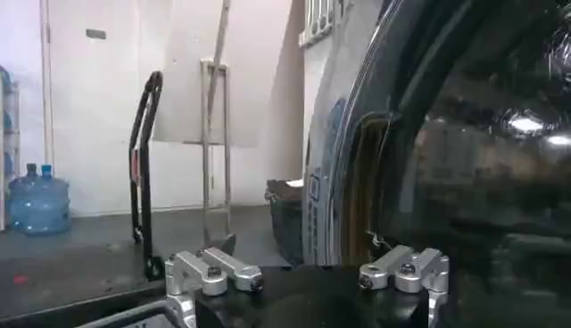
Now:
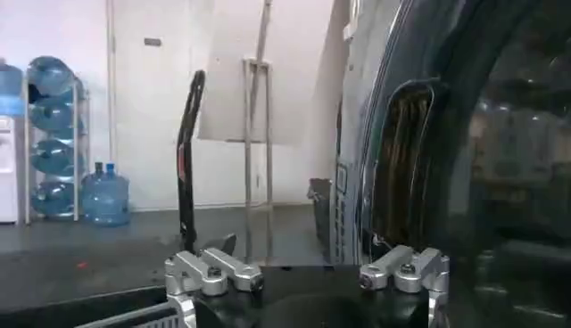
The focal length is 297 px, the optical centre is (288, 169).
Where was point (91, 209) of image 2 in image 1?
[22, 217]
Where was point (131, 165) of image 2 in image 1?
[71, 167]
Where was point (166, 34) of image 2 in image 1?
[112, 27]
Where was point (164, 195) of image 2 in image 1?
[111, 199]
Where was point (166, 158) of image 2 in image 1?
[112, 159]
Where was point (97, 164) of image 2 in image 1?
[30, 165]
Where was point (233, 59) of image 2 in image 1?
[190, 60]
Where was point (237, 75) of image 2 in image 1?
[195, 76]
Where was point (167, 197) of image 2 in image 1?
[115, 200]
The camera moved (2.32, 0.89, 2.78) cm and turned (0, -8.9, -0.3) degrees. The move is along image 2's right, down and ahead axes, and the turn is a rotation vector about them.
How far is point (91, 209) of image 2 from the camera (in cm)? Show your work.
In image 1: (22, 217)
Lens distortion: small
Corrected for the turn = (22, 217) rotated by (0, 8.9, 0.3) degrees = (95, 210)
Disparity in x = 95 - 91 = 4 px, too small to triangulate
Estimated depth: about 255.5 cm
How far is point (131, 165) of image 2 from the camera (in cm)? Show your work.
In image 1: (71, 167)
Lens distortion: small
Corrected for the turn = (71, 167) rotated by (0, 8.9, 0.3) degrees = (135, 166)
Disparity in x = 135 - 131 = 4 px, too small to triangulate
Estimated depth: about 306.3 cm
